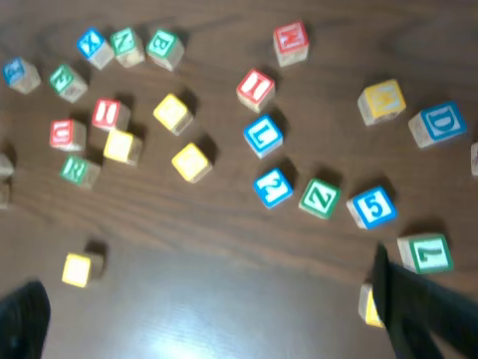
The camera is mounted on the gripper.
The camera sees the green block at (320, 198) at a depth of 310 millimeters.
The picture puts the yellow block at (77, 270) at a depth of 362 millimeters.
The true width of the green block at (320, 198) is 30 millimeters.
